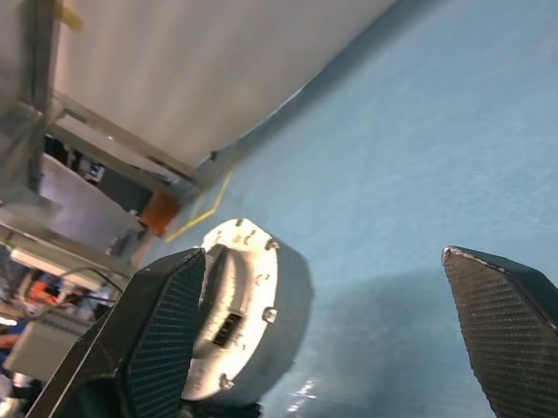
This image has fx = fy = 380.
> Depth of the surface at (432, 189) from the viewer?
About 0.272 m
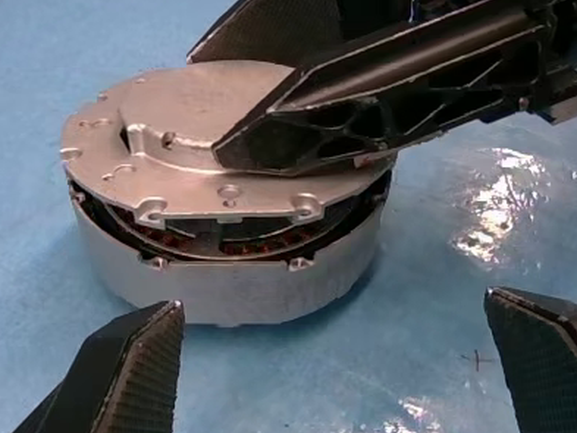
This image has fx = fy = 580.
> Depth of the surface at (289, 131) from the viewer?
About 0.125 m
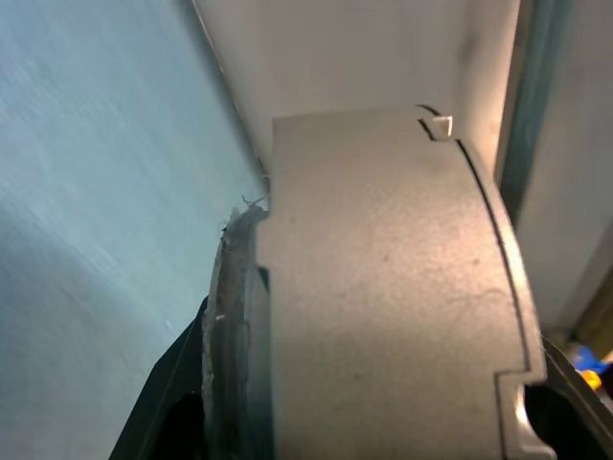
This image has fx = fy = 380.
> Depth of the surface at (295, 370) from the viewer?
About 0.056 m
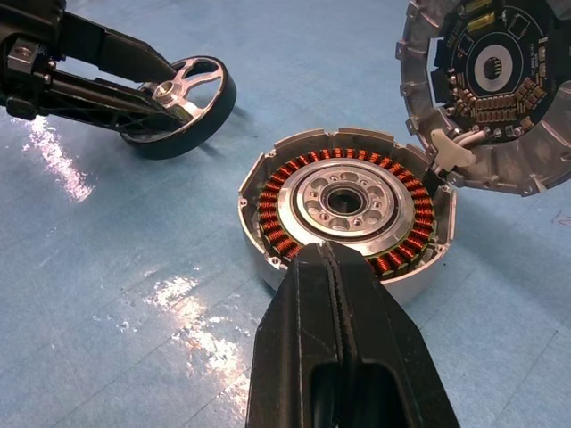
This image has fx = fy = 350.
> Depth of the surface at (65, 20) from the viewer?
About 0.209 m
